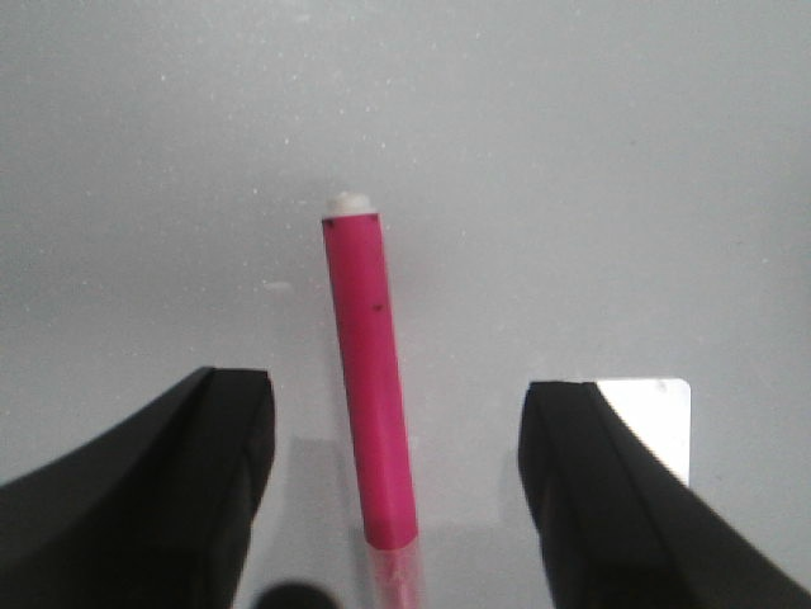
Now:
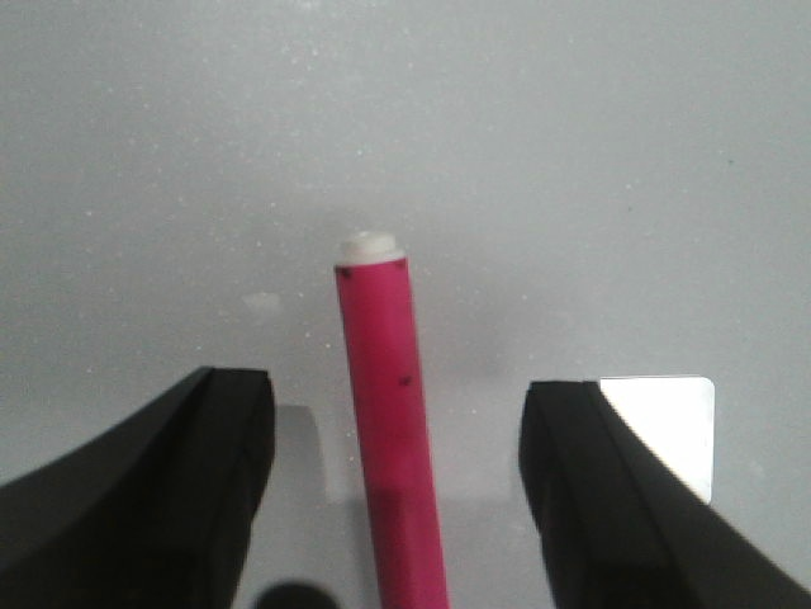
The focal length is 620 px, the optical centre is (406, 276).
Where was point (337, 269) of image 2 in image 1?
[323, 221]
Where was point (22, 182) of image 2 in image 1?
[71, 152]
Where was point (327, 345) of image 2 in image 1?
[316, 286]
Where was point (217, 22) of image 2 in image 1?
[229, 27]
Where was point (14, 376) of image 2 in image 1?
[62, 309]
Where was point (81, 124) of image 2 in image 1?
[120, 107]
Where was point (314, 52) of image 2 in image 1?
[306, 52]
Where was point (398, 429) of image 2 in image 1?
[372, 346]
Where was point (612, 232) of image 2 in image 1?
[542, 196]
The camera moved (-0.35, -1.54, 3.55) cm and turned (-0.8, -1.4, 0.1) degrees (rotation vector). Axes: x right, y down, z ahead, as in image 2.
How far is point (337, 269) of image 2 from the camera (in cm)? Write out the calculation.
In image 1: (323, 221)
Lens distortion: small
Corrected for the turn = (323, 221) rotated by (0.8, 1.4, -0.1) degrees = (338, 213)
Shift in y = 213 − 269 = -56 px
Pixels from centre = 213 − 276 = -63 px
Depth = (focal length × move down − pixels from centre × move ahead) ÷ shift = (620 × (-1.54) − (-63) × 3.55) ÷ (-56) = (-954.8 − (-223.65)) ÷ (-56) = -731.15 ÷ (-56) = 13.1 cm
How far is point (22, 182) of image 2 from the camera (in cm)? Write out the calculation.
In image 1: (71, 152)
Lens distortion: small
Corrected for the turn = (71, 152) rotated by (0.8, 1.4, -0.1) degrees = (89, 145)
Shift in x = 89 − 22 = 67 px
Pixels from centre = 89 − 406 = -317 px
Depth = (focal length × move right − pixels from centre × move ahead) ÷ shift = (620 × (-0.35) − (-317) × 3.55) ÷ 67 = (-217 − (-1125.35)) ÷ 67 = 908.35 ÷ 67 = 13.6 cm
